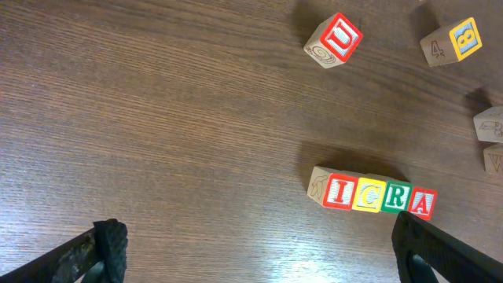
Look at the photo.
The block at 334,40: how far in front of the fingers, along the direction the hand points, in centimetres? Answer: Something like 15.2 centimetres.
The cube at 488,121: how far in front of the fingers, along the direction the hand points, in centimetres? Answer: Something like 18.4 centimetres.
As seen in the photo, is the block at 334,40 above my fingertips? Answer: Yes.
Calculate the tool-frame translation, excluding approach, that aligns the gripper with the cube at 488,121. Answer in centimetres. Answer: It's 25.5 centimetres to the right and 2.7 centimetres down.
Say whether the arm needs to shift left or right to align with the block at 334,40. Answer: Looks like right.
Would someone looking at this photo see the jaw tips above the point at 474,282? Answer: Yes.
